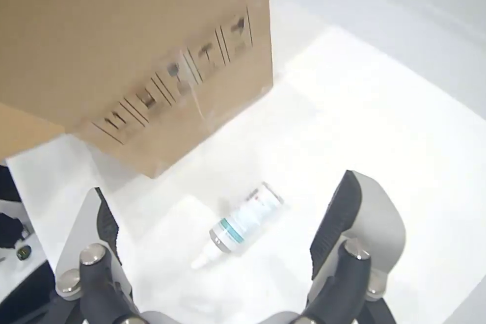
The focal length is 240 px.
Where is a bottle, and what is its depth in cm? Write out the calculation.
Position in the image: (229, 234)
Edges: (193, 268), (277, 194)
Apparent size = √((277 − 193)² + (268 − 194)²) = 112 px
True size ≈ 13.5 cm
Distance = focal length × true size ÷ apparent size = 240 × 13.5 ÷ 112 = 28.9 cm
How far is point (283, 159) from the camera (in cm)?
33.1
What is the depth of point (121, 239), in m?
0.338
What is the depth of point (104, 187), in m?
0.372
